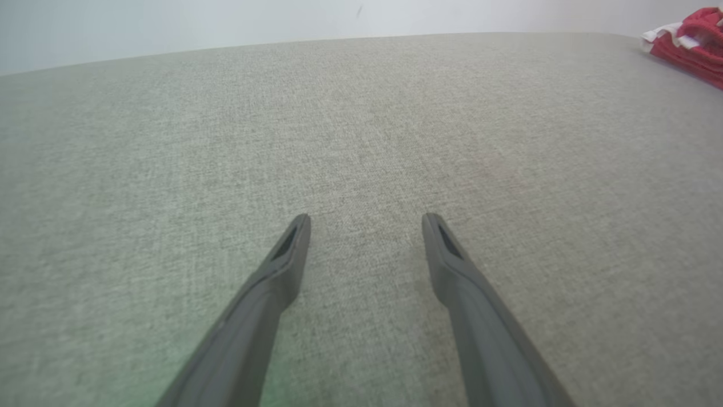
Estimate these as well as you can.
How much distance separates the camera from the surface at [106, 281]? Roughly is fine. The camera is 9 centimetres from the surface at [106, 281].
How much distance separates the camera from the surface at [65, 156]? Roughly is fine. The camera is 13 centimetres from the surface at [65, 156].
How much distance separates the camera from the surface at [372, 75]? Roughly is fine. The camera is 20 centimetres from the surface at [372, 75].
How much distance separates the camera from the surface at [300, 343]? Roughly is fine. The camera is 8 centimetres from the surface at [300, 343].
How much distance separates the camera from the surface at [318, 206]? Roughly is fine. The camera is 12 centimetres from the surface at [318, 206].
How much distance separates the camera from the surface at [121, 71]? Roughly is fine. The camera is 21 centimetres from the surface at [121, 71].
